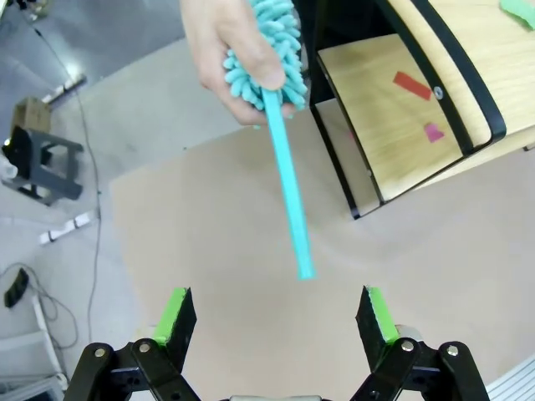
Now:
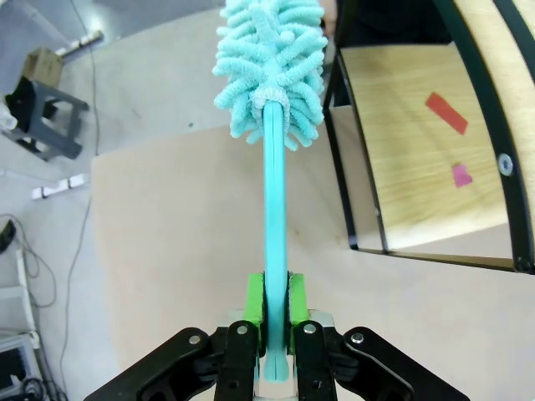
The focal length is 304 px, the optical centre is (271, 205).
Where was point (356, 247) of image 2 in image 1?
[358, 216]
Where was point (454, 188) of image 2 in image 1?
[429, 143]
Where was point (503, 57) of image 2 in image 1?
[424, 29]
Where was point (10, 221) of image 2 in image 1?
[21, 270]
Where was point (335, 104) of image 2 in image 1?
[320, 101]
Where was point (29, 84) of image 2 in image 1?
[24, 133]
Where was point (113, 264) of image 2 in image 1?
[145, 273]
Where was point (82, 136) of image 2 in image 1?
[81, 176]
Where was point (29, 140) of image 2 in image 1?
[30, 187]
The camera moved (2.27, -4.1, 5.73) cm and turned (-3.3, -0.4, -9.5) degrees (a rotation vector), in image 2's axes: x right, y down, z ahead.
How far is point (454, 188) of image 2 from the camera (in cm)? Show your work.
Same point in image 1: (429, 143)
Lens distortion: too large to triangulate
Estimated depth ≈ 24.7 cm
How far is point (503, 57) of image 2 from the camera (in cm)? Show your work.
Same point in image 1: (424, 29)
Lens distortion: too large to triangulate
Estimated depth ≈ 7.6 cm
